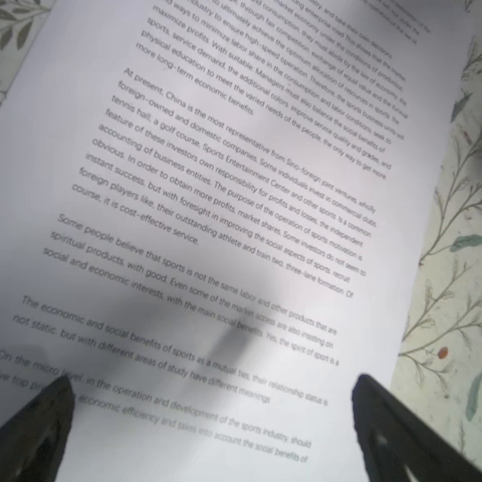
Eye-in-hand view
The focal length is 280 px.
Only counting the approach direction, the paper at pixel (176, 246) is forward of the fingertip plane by 5 cm.
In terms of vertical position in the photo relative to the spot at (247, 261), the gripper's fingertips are further down.
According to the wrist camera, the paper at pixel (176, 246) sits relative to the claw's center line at 3 cm up.
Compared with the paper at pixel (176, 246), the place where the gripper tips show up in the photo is lower.
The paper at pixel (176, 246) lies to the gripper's left.
